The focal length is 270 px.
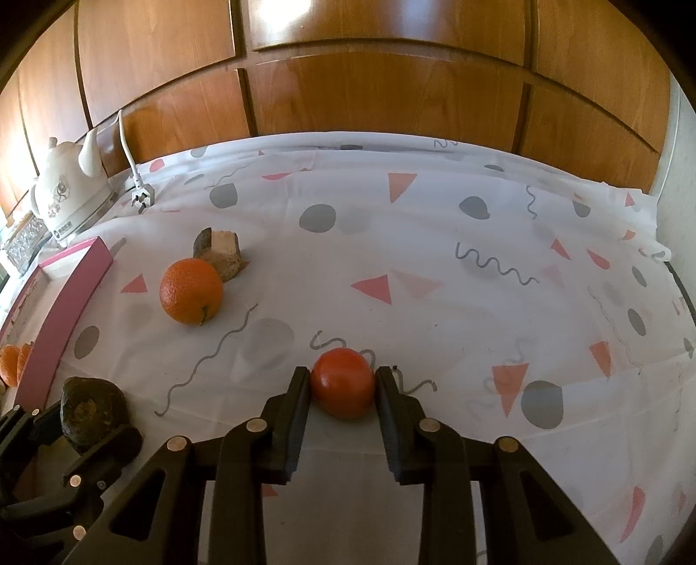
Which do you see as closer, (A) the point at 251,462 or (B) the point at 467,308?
(A) the point at 251,462

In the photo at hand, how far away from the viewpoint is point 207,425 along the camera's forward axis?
4.17 inches

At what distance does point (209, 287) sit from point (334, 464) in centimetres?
11.0

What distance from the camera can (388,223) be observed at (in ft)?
0.655

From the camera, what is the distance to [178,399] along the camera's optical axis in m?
0.113

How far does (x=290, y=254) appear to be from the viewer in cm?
18.4

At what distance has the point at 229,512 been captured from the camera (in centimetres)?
4.3

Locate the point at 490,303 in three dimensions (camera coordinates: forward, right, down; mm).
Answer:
(148, 92, 0)

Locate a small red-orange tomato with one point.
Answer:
(344, 383)

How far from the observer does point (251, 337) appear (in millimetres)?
141

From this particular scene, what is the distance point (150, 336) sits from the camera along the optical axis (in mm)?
138

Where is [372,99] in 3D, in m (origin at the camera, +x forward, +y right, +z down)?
(0.273, 0.040, -0.264)

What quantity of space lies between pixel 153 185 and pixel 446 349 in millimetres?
448

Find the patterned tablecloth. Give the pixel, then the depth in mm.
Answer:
(435, 261), 173 mm

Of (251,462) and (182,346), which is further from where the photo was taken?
(182,346)

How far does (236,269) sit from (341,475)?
0.139 metres

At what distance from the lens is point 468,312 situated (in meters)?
0.145

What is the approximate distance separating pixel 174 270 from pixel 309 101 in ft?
0.978

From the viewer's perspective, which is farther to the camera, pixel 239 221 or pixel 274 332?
pixel 239 221
